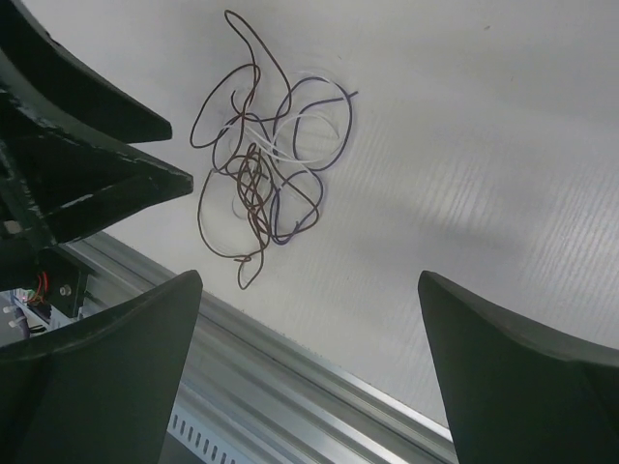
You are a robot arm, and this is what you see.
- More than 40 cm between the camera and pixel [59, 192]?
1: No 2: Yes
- 1
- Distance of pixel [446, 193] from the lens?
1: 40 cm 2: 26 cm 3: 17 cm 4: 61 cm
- 2
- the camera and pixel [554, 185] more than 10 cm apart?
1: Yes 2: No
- 1
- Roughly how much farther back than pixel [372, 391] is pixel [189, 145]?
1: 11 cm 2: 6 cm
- 2
